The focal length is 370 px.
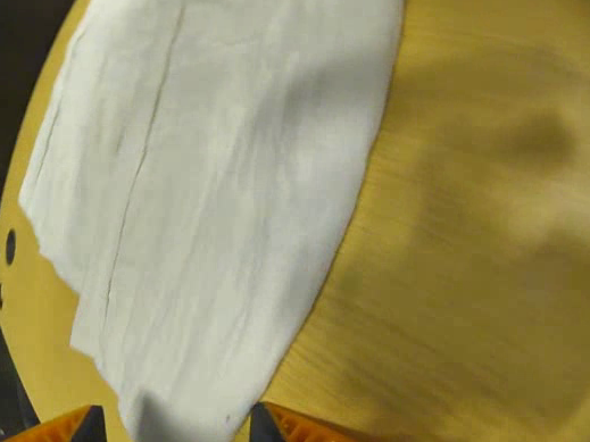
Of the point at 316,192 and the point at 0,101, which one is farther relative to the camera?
the point at 0,101

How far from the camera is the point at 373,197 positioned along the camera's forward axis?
127 mm

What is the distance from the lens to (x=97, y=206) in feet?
0.760

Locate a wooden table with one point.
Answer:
[498,211]

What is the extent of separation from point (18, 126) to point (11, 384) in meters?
0.531

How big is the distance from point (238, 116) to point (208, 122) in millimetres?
22

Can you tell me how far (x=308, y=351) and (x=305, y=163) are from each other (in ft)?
0.268

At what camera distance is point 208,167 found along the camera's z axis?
0.562ft

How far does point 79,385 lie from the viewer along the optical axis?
0.728 ft

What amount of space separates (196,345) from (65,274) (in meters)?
0.169

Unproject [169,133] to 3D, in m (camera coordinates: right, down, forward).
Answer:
(-0.069, -0.059, 0.195)

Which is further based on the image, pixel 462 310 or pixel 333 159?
pixel 333 159

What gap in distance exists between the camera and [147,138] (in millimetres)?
207

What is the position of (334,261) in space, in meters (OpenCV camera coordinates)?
(0.015, 0.016, 0.132)

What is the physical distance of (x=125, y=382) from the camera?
0.183m

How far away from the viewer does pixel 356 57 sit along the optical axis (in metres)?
0.135

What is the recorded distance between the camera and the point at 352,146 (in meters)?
0.133
